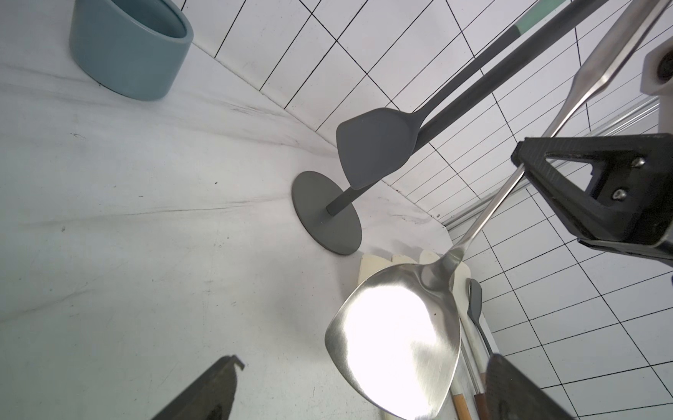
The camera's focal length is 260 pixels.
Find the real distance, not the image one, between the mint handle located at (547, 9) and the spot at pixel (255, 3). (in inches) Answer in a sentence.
The segment joining the mint handle located at (547, 9) and the spot at pixel (255, 3) has a length of 14.0 in.
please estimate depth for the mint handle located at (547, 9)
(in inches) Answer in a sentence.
The camera is separated from the mint handle located at (547, 9) by 8.1 in.
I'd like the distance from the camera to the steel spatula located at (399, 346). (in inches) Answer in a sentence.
The distance between the lens and the steel spatula located at (399, 346) is 8.0 in.
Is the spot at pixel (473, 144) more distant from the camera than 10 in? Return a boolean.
true
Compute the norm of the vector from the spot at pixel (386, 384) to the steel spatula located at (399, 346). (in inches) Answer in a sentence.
The real-world distance between the spot at pixel (386, 384) and the steel spatula located at (399, 346) is approximately 1.1 in.
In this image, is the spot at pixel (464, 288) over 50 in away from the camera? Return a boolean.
false
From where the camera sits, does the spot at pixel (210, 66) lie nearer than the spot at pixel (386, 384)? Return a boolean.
false
